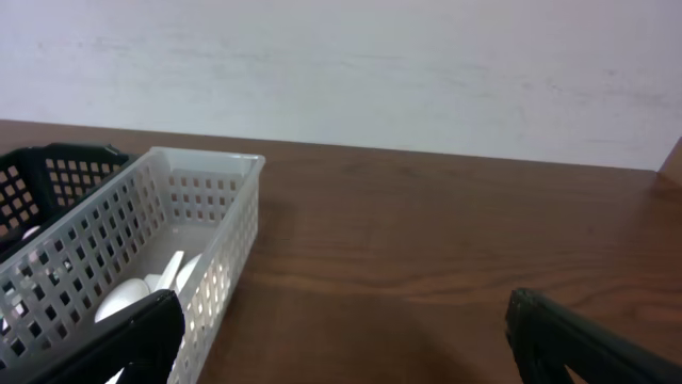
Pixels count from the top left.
Left of the end effector or right of it, where's the white basket at <178, 203>?
Answer: Left
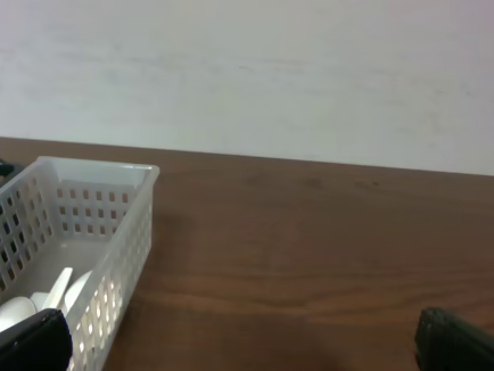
Left of the end effector or right of it, where's the white basket at <65, 217>?
Answer: Left
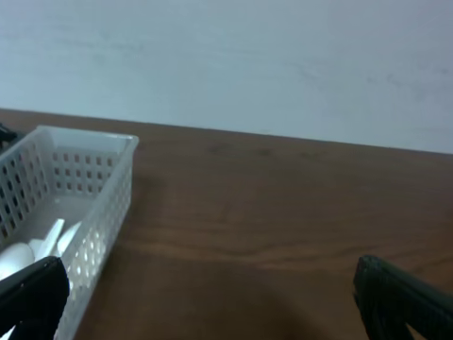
Left of the end effector or right of it, where's the white basket at <59, 178>?
Answer: Left
